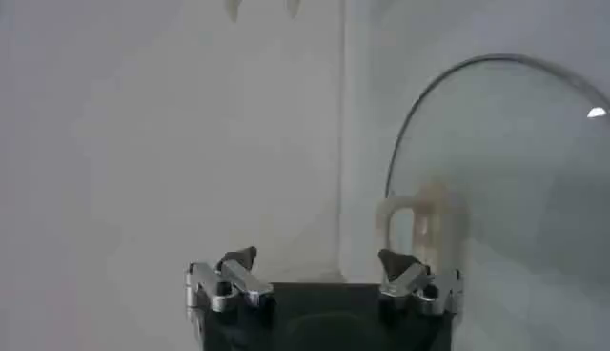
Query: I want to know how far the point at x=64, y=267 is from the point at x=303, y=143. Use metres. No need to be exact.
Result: 0.53 metres.
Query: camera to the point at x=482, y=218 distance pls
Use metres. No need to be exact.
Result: 0.23 metres.
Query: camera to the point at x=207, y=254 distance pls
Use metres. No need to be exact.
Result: 0.64 metres.
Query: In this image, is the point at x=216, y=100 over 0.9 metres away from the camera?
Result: No.
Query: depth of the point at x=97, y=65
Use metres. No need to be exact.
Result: 0.56 metres.
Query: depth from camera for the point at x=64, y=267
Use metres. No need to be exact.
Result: 0.61 metres.
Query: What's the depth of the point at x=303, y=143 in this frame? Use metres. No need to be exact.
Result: 0.63 metres.
